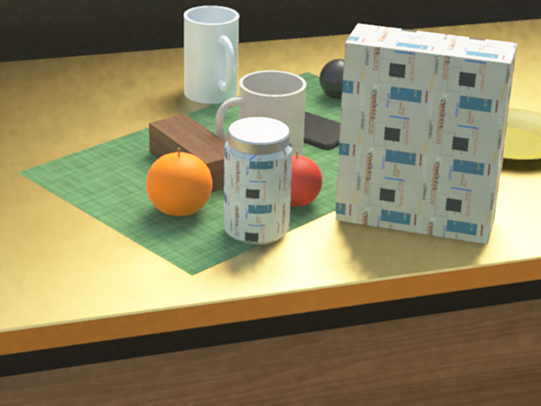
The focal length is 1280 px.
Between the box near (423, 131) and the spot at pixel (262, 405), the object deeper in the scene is the spot at pixel (262, 405).
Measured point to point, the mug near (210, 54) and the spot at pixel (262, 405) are 72 centimeters apart.
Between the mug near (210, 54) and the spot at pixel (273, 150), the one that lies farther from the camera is the mug near (210, 54).
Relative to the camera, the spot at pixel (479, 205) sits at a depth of 137 centimeters.
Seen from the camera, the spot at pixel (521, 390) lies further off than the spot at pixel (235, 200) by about 86 centimeters.
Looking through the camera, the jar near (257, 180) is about 133 centimeters away.
